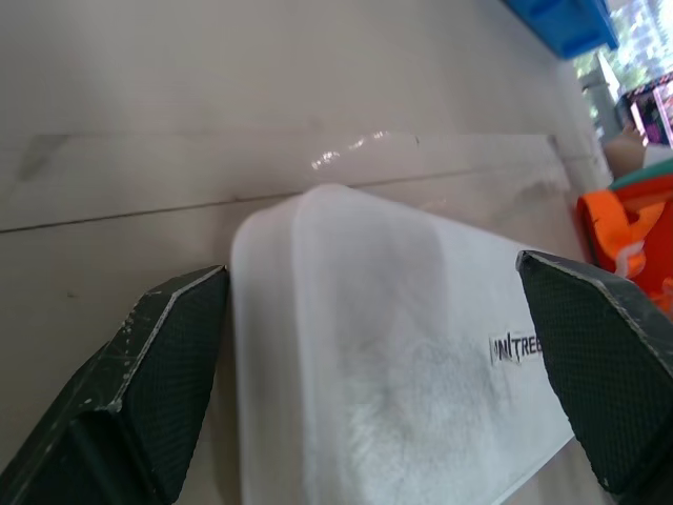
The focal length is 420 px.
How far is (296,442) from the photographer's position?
79 mm

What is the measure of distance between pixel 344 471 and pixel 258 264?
0.153 feet

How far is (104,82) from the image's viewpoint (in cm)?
9.3

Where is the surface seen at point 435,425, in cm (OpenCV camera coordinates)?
(2.5, 4.4, 10.6)

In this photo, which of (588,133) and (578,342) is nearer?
(578,342)

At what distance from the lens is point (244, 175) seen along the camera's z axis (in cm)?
11.3

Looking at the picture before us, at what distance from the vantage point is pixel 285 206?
96mm

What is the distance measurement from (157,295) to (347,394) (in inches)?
1.68

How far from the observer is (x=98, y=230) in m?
0.085

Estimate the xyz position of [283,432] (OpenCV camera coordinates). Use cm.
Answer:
(-1.1, 3.6, 8.2)

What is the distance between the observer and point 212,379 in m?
0.084

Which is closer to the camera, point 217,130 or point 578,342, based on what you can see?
point 578,342

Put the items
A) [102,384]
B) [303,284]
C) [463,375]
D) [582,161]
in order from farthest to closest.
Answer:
[582,161] → [463,375] → [303,284] → [102,384]

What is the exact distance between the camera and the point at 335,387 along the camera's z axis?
8.5 centimetres

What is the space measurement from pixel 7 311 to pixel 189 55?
7.7 centimetres

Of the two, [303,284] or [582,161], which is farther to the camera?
[582,161]

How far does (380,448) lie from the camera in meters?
0.090

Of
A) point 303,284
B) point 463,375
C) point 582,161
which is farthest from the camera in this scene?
point 582,161

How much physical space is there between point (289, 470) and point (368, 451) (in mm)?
18

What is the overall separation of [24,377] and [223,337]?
3.6 cm

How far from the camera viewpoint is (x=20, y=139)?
0.078m

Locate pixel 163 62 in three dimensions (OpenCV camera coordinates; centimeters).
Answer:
(-4.4, -4.9, 10.5)
